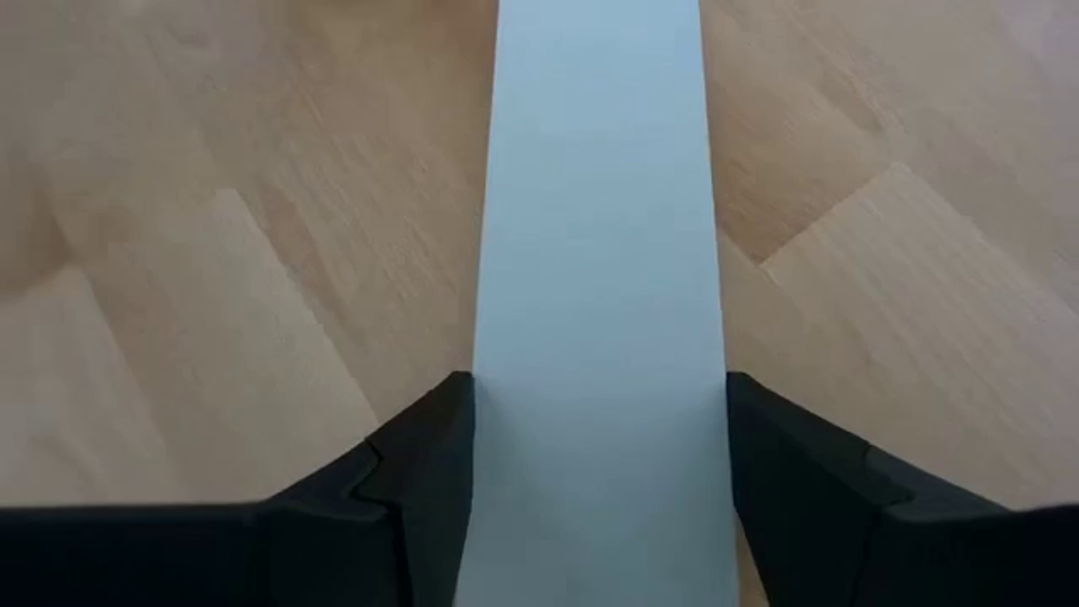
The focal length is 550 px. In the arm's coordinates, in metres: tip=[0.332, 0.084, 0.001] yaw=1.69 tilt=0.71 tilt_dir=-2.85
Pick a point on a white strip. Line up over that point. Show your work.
White strip: at (601, 531)
Going straight down, the gripper lands at: (593, 398)
Error right in the image ≈ 0.001 m
Error up in the image ≈ -0.024 m
Image right, in the arm's axes = (cos(yaw), sin(yaw)) = (cos(1.69), sin(1.69)) = (-0.119, 0.993)
Image up, in the arm's axes = (-sin(yaw), cos(yaw)) = (-0.993, -0.119)
Move = error right × image right + error up × image up = 0.001 × (-0.119, 0.993) + (-0.024) × (-0.993, -0.119) = (0.024, 0.004) m
Goal = tip + move = (0.332, 0.084) + (0.024, 0.004) = (0.356, 0.088) m
Distance to move = √(0.024² + 0.004²) = 0.024 m
Lined up before moving (within 0.02 m)? 0.024 ≥ 0.02, so no
